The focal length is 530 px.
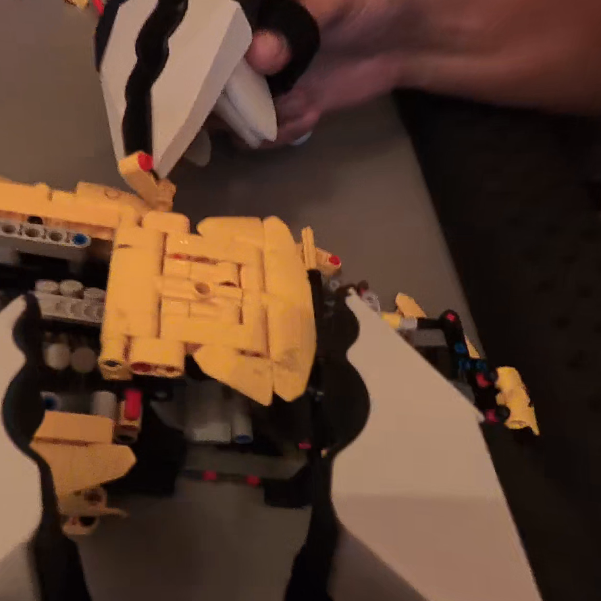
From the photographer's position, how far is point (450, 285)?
300mm

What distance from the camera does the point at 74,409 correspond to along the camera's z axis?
6.03 inches

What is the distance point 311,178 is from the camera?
0.314 metres

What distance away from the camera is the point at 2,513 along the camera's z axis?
0.208ft

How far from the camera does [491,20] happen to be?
1.093 ft

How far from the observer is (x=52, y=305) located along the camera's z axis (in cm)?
15.2
